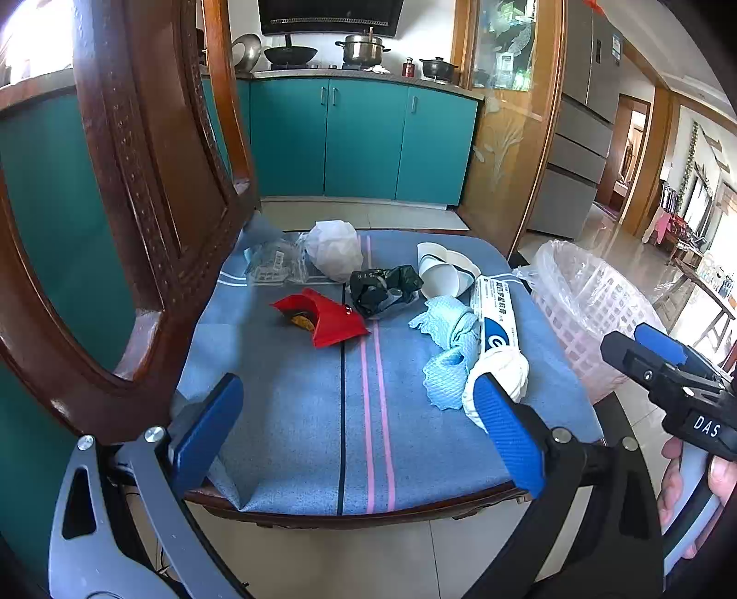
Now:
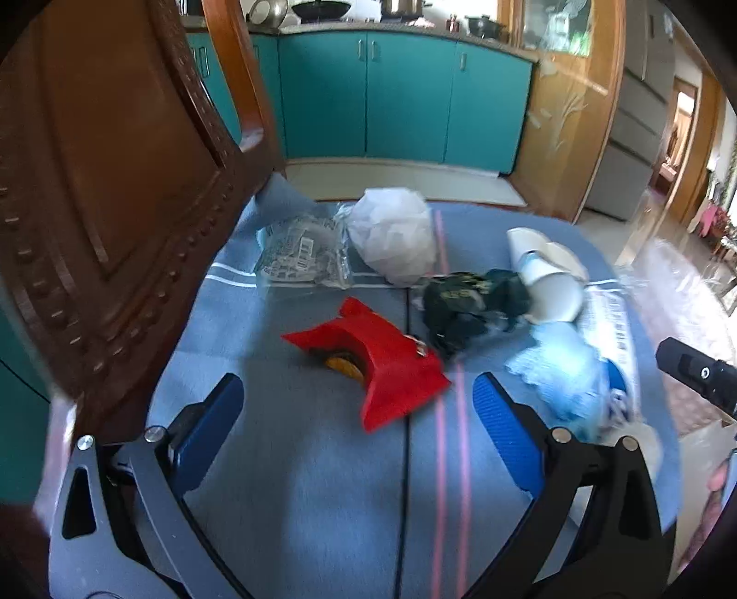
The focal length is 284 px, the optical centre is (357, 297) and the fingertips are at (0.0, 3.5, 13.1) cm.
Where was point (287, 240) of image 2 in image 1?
[265, 254]
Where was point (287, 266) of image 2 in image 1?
[265, 273]
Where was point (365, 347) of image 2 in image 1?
[314, 304]
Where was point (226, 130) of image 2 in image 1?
[230, 180]
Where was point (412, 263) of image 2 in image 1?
[345, 265]
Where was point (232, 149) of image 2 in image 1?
[233, 194]
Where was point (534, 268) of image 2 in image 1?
[426, 264]
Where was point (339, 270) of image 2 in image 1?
[300, 272]
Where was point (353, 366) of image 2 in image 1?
[308, 321]
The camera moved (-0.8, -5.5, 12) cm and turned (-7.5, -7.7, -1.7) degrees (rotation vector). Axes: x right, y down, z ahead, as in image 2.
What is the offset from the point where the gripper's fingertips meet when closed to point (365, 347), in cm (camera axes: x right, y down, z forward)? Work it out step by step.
Match in image 1: (314, 304)
Lens distortion: small
Corrected for the turn = (314, 304) rotated by (7.5, 7.7, 1.7) degrees = (353, 266)
Disparity in y = 266 - 347 = -81 px
Pixels from centre = 266 - 297 = -31 px
Depth = (focal length × move down - pixels from centre × move ahead) / disparity = (284 × (-5.5) - (-31) × 12) / (-81) = (-1562 - (-372)) / (-81) = -1190 / (-81) = 14.7 cm
Right of the camera = (x - centre x) × depth / focal length = (365 - 357) × 14.7 / 284 = 0.4 cm
Down from the camera = (y - centre y) × depth / focal length = (347 - 297) × 14.7 / 284 = 2.6 cm
Offset = (right, down, depth) - fingertips = (0.4, 2.6, 14.7) - (0.0, 3.5, 13.1) = (0.4, -0.9, 1.6) cm
Between the fingers? no
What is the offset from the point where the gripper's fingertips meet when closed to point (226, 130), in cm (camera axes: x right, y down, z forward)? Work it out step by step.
Match in image 1: (230, 180)
Lens distortion: noticeable, but triangulation still works here
Corrected for the turn = (230, 180) rotated by (7.5, 7.7, 1.7) degrees = (271, 138)
Disparity in x = 271 - 226 = 45 px
Pixels from centre = 271 - 357 = -86 px
Depth = (focal length × move right - pixels from centre × move ahead) / disparity = (284 × (-0.8) - (-86) × 12) / 45 = (-227.2 - (-1032)) / 45 = 804.8 / 45 = 17.9 cm
Right of the camera ≈ -10.4 cm
Down from the camera ≈ -13.3 cm
Offset = (right, down, depth) - fingertips = (-10.4, -13.3, 17.9) - (0.0, 3.5, 13.1) = (-10.4, -16.8, 4.8) cm
Between the fingers? no
